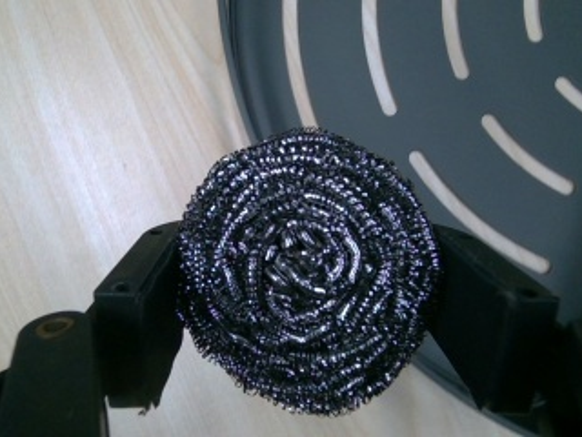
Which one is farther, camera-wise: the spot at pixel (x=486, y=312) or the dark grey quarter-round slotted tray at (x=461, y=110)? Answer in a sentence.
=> From the camera's viewpoint, the farther of the spot at pixel (x=486, y=312) and the dark grey quarter-round slotted tray at (x=461, y=110) is the dark grey quarter-round slotted tray at (x=461, y=110).
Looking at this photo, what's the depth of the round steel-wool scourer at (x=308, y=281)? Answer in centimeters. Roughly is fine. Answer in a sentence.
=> From where the picture was taken, the round steel-wool scourer at (x=308, y=281) is about 8 cm away.
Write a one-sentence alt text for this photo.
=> A black gripper holds a shiny metal scourer over a pale wooden surface beside a dark slotted tray.
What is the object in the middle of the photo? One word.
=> Scourer
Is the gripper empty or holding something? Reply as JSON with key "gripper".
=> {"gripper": "holding something"}
